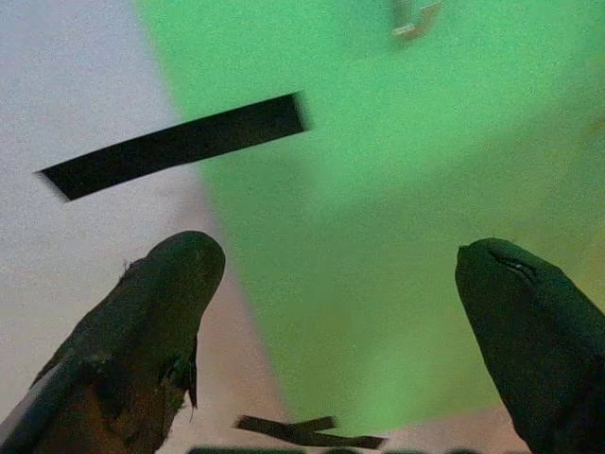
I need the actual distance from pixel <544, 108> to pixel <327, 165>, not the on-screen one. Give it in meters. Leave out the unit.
0.098
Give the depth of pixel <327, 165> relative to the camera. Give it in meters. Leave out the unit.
0.172
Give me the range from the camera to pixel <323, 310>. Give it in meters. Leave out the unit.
0.219
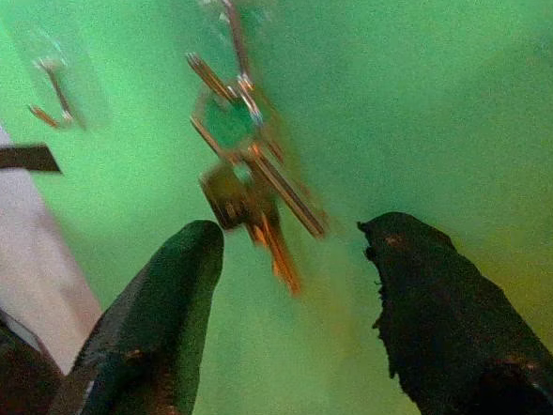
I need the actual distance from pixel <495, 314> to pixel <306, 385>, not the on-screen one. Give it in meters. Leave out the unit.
0.115
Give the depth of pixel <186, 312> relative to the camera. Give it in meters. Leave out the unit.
0.070
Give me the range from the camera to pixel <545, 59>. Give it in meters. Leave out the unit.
0.066
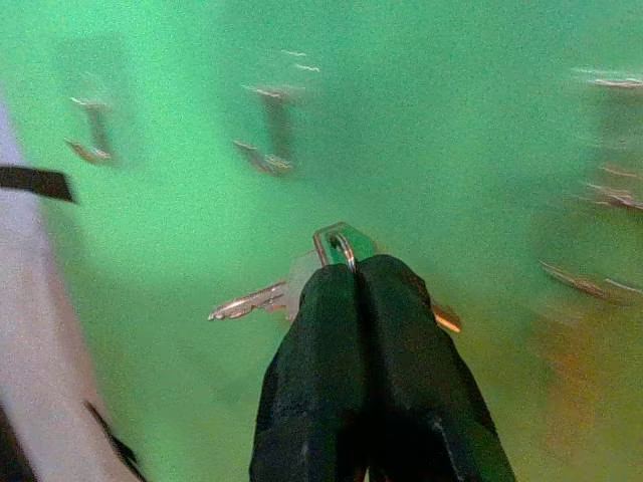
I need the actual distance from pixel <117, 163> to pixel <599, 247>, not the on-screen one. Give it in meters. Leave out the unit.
0.182
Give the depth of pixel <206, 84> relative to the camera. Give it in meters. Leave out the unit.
0.136
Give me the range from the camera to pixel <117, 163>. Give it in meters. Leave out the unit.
0.182
